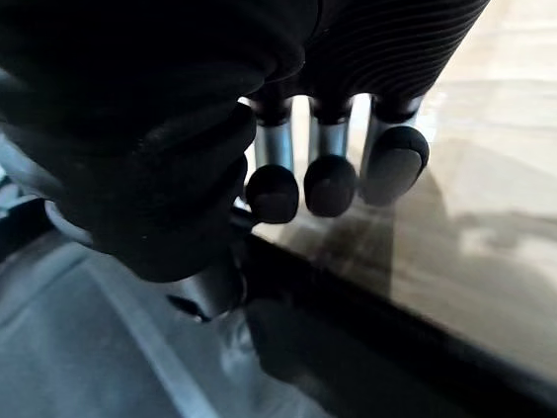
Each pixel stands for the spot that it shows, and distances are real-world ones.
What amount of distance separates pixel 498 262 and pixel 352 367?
77mm

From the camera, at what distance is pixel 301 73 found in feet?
0.290

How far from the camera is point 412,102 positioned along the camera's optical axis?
3.88 inches

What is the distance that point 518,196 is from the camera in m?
0.129

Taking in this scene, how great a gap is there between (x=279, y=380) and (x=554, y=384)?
0.290 feet

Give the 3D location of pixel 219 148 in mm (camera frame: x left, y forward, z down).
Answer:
(13, 68, -14)

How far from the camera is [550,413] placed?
80 mm

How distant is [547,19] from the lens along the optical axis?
0.150 m

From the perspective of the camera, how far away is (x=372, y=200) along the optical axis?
0.125m

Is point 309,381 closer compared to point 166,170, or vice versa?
point 166,170

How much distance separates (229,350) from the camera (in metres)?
0.129

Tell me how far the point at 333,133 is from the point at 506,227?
86 mm

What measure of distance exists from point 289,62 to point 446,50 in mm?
45

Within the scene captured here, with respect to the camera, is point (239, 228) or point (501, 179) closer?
point (239, 228)

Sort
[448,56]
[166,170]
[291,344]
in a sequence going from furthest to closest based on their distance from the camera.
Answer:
1. [291,344]
2. [448,56]
3. [166,170]

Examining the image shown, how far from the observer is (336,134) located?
4.72 inches

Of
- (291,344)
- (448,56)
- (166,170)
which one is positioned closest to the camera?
(166,170)

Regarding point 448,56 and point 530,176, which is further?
point 530,176

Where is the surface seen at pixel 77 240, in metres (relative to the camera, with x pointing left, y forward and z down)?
(0.048, 0.072, 0.008)

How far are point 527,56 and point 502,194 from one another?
77mm

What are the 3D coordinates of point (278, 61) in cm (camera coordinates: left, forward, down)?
(0.0, 6.4, -3.1)

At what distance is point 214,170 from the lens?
0.070 m

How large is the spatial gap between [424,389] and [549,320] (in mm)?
57
